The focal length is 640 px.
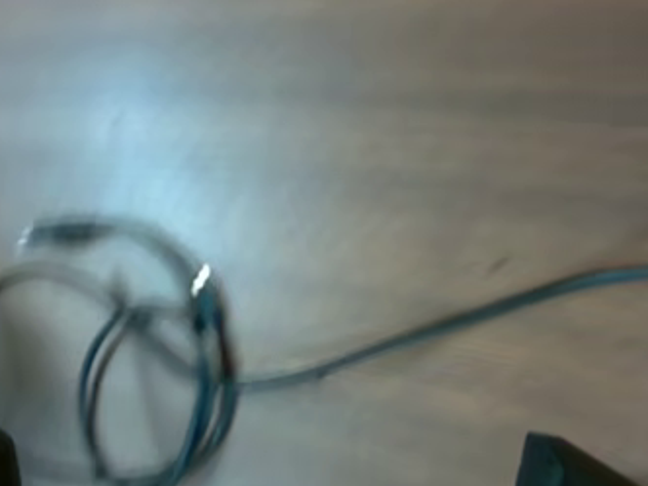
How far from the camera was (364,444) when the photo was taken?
0.33 metres

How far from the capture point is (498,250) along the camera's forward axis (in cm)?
31.3

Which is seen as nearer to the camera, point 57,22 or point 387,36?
point 387,36

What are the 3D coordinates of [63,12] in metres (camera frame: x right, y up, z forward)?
(-0.179, 0.158, 0.418)

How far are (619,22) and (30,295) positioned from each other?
1.244ft

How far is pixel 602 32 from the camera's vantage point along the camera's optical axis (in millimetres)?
303

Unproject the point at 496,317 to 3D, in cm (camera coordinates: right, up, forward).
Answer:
(8.2, -3.6, 31.2)

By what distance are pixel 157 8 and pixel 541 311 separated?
288 mm

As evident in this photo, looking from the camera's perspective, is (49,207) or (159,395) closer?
(159,395)

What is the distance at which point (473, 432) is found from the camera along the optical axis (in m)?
0.31

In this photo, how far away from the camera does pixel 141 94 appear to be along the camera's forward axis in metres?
0.39

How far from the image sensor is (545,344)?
0.996 ft

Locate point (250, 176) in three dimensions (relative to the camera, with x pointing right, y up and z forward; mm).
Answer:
(-43, 38, 362)

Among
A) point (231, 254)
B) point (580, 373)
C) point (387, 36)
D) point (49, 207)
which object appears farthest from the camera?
point (49, 207)

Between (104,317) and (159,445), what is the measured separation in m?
0.09

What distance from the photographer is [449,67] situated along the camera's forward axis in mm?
327

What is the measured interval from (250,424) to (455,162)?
179mm

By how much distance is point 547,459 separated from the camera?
0.301 ft

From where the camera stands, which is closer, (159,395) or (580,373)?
(580,373)

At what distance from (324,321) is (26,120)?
0.26 metres

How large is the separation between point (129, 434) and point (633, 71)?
1.097 ft

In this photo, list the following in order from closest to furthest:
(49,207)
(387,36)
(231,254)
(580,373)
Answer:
(580,373), (387,36), (231,254), (49,207)

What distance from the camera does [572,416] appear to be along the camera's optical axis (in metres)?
0.30
